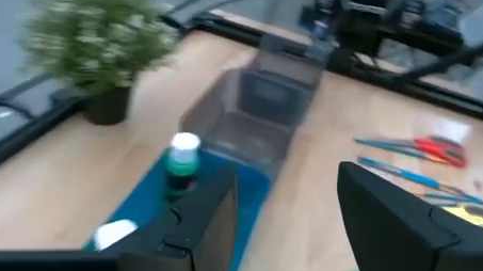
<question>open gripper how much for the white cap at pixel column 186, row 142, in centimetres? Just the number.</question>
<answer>2.8</answer>
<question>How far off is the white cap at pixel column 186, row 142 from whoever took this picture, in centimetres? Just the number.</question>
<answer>36.1</answer>
